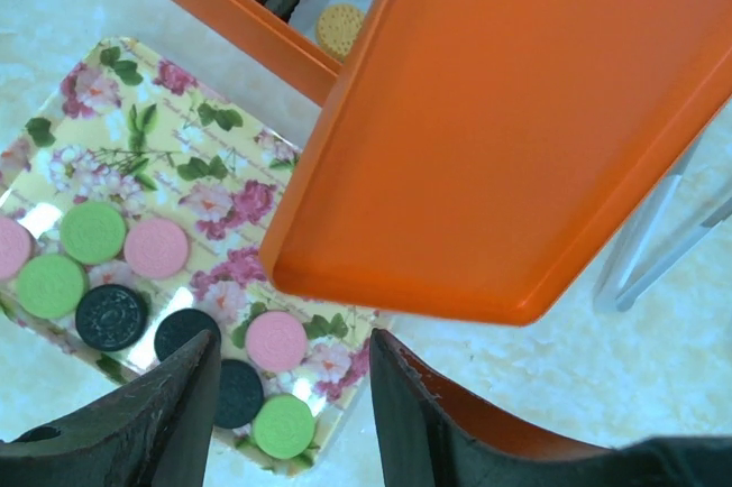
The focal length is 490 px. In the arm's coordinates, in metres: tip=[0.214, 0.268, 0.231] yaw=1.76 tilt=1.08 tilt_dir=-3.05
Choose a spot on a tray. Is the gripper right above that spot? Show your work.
Tray: at (137, 140)
Spot straight below the gripper: (242, 358)
Error right in the picture ≈ -0.084 m
Error up in the picture ≈ 0.158 m
Picture right, in the arm's axes = (cos(yaw), sin(yaw)) = (cos(1.76), sin(1.76)) = (-0.188, 0.982)
Picture up, in the arm's axes = (-sin(yaw), cos(yaw)) = (-0.982, -0.188)
Move = error right × picture right + error up × picture up = -0.084 × (-0.188, 0.982) + 0.158 × (-0.982, -0.188) = (-0.139, -0.112) m
Target = tip + move = (0.214, 0.268) + (-0.139, -0.112) = (0.075, 0.156) m
Length of the move = √((-0.139)² + (-0.112)²) = 0.179 m
Lined up (within 0.02 m)? 0.179 ≥ 0.02, so no
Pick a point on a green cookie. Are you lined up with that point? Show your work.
Green cookie: at (94, 223)
Spot straight below the gripper: (242, 358)
Error right in the picture ≈ -0.107 m
Error up in the picture ≈ 0.090 m
Picture right, in the arm's axes = (cos(yaw), sin(yaw)) = (cos(1.76), sin(1.76)) = (-0.188, 0.982)
Picture up, in the arm's axes = (-sin(yaw), cos(yaw)) = (-0.982, -0.188)
Move = error right × picture right + error up × picture up = -0.107 × (-0.188, 0.982) + 0.090 × (-0.982, -0.188) = (-0.068, -0.122) m
Target = tip + move = (0.214, 0.268) + (-0.068, -0.122) = (0.146, 0.146) m
Length of the move = √((-0.068)² + (-0.122)²) = 0.140 m
Lined up (within 0.02 m)? 0.140 ≥ 0.02, so no
